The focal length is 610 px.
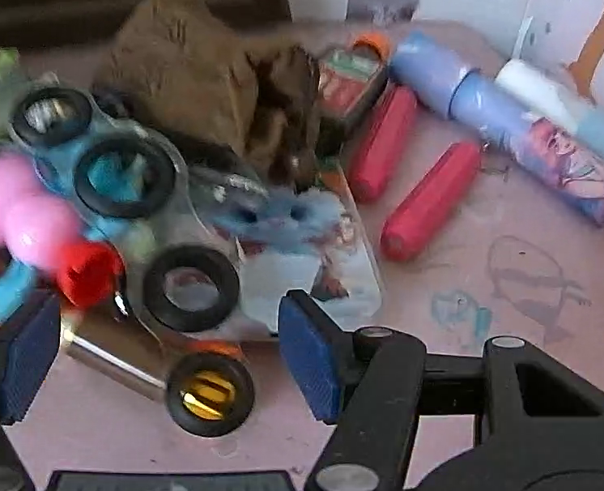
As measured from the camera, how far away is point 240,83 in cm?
19.4

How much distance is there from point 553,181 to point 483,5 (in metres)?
0.211

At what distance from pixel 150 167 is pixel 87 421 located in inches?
3.35

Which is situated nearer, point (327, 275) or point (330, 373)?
point (330, 373)

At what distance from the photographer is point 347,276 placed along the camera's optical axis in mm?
207

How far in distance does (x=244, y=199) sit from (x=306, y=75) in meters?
0.049

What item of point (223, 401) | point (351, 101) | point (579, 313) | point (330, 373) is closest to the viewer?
point (330, 373)

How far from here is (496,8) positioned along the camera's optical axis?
0.436 meters

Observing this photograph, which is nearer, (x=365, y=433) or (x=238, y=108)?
(x=365, y=433)

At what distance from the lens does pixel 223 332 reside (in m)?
0.179

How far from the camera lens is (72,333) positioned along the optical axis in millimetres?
177

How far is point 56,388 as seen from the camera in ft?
0.583

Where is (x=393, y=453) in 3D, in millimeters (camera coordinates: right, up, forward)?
(12, -26, 73)

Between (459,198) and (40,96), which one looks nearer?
(40,96)

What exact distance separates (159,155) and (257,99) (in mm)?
38

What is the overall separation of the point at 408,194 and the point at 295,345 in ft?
0.520

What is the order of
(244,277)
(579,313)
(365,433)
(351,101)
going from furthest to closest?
(351,101) → (579,313) → (244,277) → (365,433)

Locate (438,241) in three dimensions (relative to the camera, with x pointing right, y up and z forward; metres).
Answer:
(0.058, 0.001, 0.256)

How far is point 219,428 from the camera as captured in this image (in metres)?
0.165

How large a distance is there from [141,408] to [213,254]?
5.3 cm

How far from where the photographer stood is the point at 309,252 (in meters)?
0.209

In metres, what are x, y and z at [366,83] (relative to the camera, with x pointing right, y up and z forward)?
(0.033, 0.077, 0.288)

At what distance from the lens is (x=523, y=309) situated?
237mm
